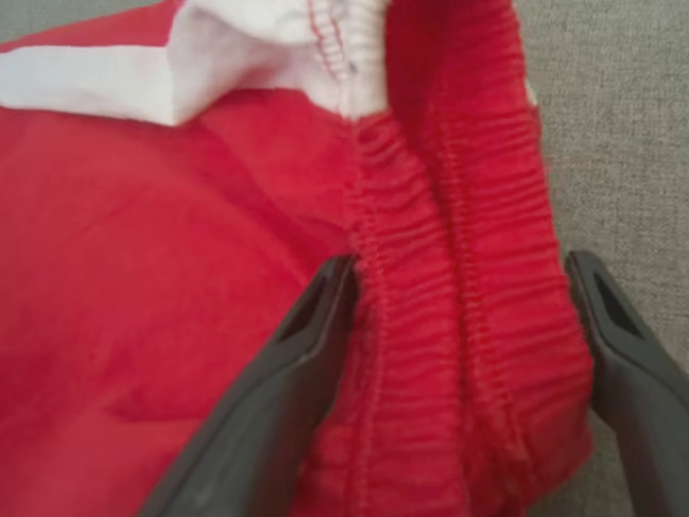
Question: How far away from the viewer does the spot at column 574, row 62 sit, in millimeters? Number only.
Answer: 121

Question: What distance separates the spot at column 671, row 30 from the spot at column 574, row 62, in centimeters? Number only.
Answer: 2.7

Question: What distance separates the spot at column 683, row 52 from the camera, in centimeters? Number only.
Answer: 11.1

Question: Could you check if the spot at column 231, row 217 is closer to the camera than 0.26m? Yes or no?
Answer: Yes.

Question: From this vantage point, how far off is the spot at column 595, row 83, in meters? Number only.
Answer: 0.115

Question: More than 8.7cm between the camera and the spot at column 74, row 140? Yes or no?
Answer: Yes.

